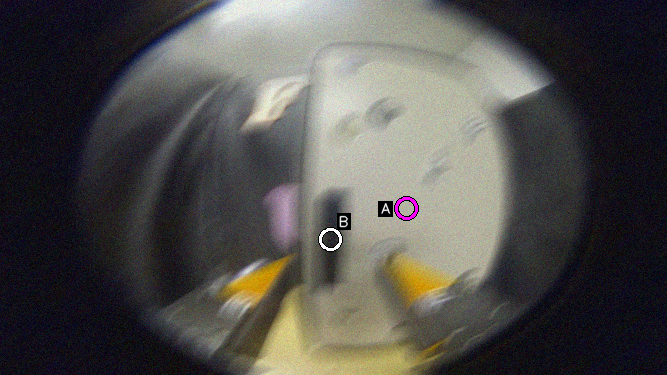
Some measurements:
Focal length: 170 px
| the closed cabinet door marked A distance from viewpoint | 20.9 centimeters |
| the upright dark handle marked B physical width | 3.3 centimeters |
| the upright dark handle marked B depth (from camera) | 21.4 centimeters |
